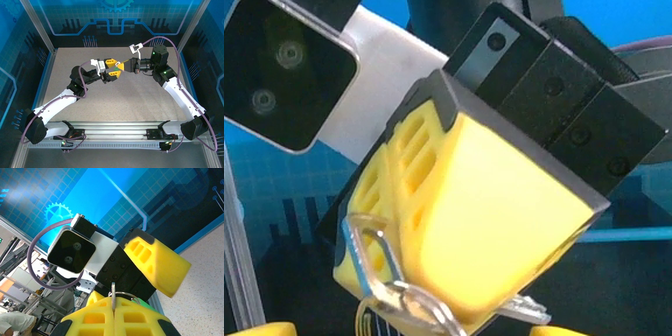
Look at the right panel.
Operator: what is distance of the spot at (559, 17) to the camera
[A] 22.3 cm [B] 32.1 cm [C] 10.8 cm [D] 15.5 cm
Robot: A
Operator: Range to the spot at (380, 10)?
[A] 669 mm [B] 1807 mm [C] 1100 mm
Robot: A
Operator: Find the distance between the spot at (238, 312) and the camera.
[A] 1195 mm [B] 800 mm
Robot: B
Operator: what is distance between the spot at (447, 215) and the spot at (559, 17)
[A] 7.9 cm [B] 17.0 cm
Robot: B
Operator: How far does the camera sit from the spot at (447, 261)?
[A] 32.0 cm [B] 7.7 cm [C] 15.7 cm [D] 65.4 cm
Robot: B
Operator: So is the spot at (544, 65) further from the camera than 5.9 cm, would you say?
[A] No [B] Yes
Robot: B
